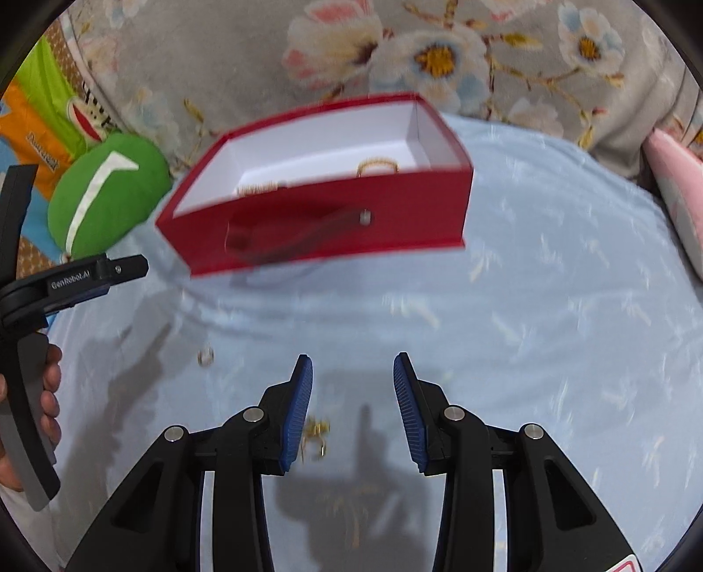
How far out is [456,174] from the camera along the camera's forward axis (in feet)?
0.64

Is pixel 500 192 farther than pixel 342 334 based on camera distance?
Yes

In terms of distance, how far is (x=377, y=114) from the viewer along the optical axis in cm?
35.7

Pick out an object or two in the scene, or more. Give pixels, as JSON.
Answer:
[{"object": "ring", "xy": [204, 356]}, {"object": "pink pillow", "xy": [676, 193]}]

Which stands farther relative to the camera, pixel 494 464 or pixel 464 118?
pixel 464 118

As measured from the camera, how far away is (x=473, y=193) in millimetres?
326

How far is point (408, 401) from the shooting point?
9.1 centimetres

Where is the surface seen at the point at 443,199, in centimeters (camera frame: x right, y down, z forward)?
(7.9, -8.4, 21.9)

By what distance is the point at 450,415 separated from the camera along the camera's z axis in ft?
0.24

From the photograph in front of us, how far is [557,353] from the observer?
0.574 feet

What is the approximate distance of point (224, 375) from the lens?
20.9cm

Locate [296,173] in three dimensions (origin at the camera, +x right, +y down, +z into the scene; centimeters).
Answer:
(-9.0, -19.1, 39.2)

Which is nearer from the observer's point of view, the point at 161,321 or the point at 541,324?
the point at 541,324

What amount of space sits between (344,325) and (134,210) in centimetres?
60.1

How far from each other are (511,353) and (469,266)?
97mm

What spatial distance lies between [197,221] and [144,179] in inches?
17.90

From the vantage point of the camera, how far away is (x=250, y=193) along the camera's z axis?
21.5cm

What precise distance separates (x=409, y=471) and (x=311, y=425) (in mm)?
75
